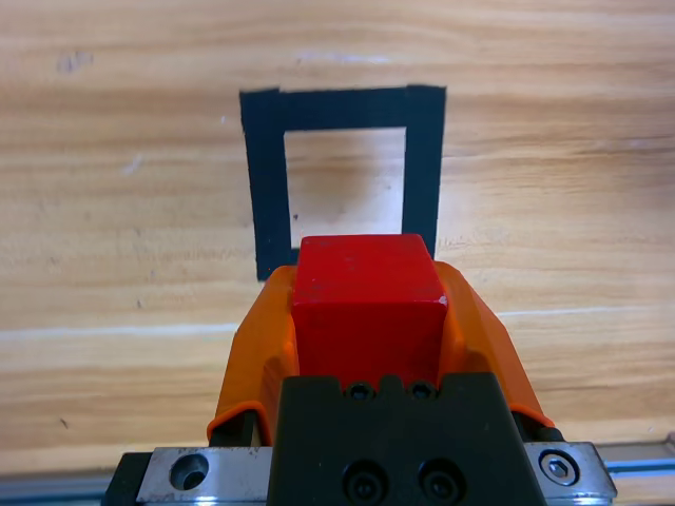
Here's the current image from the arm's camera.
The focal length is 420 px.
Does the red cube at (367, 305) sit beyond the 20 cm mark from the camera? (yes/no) No.
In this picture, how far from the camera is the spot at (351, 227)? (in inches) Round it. 9 in.
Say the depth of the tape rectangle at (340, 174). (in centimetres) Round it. 22 cm.
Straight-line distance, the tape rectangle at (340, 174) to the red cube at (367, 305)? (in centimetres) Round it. 12 cm.
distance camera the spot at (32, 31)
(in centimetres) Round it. 19 cm.
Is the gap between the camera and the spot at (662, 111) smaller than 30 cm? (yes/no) Yes.
